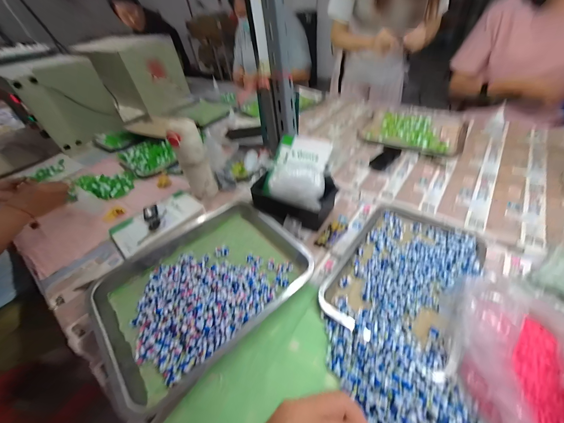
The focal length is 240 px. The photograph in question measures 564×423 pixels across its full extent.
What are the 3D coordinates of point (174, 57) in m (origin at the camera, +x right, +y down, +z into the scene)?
(-0.655, -0.936, 1.450)

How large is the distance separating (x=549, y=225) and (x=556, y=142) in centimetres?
40.1

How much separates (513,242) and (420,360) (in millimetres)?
342

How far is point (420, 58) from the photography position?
3.768 feet

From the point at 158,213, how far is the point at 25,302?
0.559 meters

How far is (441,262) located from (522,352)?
15.9cm

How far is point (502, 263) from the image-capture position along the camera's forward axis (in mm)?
448

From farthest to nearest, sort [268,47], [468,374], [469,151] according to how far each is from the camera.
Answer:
[469,151], [268,47], [468,374]

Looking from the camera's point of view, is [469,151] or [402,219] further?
[469,151]

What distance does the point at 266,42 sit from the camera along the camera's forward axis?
0.505 metres

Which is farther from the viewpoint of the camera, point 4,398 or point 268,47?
point 4,398

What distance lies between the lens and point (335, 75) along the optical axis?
1303 millimetres

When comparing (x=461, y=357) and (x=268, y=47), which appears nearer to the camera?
(x=461, y=357)

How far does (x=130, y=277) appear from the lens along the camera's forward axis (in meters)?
0.474

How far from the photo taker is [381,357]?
1.083 ft

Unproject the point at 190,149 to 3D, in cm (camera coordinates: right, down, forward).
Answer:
(-20.9, -14.2, 54.8)

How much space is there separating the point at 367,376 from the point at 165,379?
294 mm

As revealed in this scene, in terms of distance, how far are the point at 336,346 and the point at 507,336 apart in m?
0.208

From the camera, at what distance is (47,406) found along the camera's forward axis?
0.930m

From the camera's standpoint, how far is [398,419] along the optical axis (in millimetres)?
287

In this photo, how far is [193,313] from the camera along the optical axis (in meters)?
0.404

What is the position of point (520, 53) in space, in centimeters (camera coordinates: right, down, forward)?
(88.4, -58.5, 88.5)

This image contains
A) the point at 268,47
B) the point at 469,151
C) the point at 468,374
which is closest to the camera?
the point at 468,374
